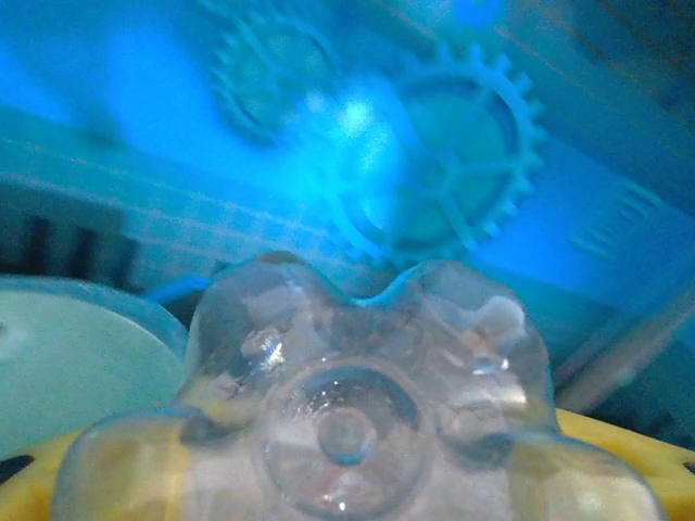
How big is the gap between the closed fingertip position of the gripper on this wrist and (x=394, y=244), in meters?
0.472

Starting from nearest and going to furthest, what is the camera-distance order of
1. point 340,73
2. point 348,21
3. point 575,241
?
point 348,21 < point 340,73 < point 575,241

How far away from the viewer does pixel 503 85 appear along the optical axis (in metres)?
0.457

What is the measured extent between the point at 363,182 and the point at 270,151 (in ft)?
0.369

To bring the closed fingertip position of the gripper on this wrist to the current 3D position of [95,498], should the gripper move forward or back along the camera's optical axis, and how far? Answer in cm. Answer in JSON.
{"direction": "back", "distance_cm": 3.5}

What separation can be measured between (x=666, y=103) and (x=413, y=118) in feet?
1.087

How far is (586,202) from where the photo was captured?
58.9 centimetres

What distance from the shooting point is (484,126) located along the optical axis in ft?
1.586

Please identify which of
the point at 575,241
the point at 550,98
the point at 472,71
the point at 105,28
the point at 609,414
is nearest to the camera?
the point at 105,28

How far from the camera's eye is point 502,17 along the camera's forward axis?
41.3cm

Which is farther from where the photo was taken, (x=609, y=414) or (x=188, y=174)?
(x=609, y=414)

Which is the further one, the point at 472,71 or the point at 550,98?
the point at 550,98

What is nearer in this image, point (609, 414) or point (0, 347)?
point (0, 347)

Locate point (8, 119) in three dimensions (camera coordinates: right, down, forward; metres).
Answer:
(-0.298, -0.123, 0.368)

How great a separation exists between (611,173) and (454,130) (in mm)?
256

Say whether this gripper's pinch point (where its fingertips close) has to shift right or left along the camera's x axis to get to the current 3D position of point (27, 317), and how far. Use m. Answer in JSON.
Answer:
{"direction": "left", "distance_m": 0.271}

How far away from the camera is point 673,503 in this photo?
0.189ft

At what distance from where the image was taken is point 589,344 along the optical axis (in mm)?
820

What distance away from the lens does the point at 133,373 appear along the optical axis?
37.1 cm

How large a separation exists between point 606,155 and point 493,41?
0.241m

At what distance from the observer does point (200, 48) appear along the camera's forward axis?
1.213ft

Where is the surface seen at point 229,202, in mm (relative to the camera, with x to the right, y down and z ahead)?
(-130, -63, 467)

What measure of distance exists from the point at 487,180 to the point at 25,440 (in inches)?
22.44

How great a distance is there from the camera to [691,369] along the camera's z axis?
0.745m

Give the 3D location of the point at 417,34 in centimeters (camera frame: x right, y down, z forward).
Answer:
(6.8, -21.8, 40.6)

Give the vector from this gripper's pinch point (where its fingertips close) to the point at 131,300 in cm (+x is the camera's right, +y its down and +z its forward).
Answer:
(-19.4, 0.2, 28.2)

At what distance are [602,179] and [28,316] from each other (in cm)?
67.1
